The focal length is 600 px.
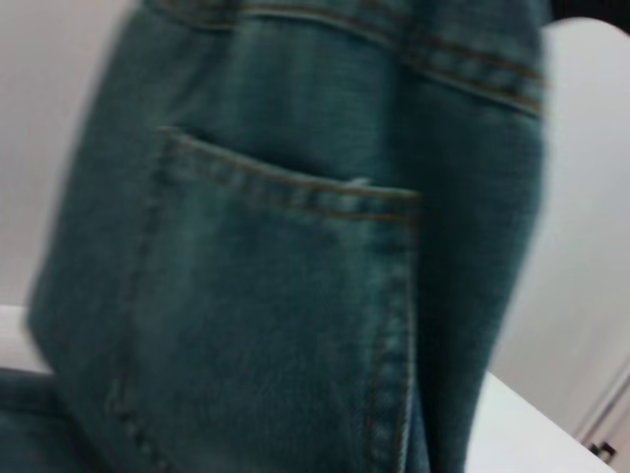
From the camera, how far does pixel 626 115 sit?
0.615 metres

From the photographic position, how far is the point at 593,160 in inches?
24.77

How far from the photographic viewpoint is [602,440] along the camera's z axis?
0.957 m

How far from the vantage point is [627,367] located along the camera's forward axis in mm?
910

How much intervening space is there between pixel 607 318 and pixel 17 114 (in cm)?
76.1

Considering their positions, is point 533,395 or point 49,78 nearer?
point 49,78

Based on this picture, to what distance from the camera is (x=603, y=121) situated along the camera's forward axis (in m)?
0.606

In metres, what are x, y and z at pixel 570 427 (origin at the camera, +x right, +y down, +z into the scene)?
(0.403, 0.289, 0.932)

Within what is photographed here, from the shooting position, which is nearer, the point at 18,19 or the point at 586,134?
the point at 18,19

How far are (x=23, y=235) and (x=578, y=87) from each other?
0.491m

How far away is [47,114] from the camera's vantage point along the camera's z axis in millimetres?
326

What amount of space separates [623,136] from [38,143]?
0.564 meters

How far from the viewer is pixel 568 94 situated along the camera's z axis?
568 millimetres

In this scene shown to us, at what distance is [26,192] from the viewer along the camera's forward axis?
1.130 ft

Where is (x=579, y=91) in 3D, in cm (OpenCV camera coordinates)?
(25.5, -14.0, 57.1)

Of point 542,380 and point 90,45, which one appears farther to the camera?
point 542,380

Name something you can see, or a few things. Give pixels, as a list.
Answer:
- pocket (296, 198)
